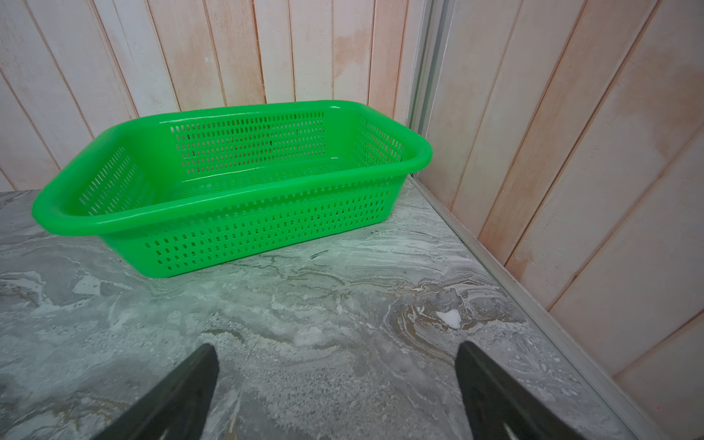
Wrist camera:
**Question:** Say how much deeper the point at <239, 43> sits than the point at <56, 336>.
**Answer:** 169 millimeters.

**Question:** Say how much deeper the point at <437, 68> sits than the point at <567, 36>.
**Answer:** 173 millimeters.

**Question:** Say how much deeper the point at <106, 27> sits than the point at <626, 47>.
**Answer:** 130 millimeters.

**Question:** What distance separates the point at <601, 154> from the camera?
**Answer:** 229 millimeters.

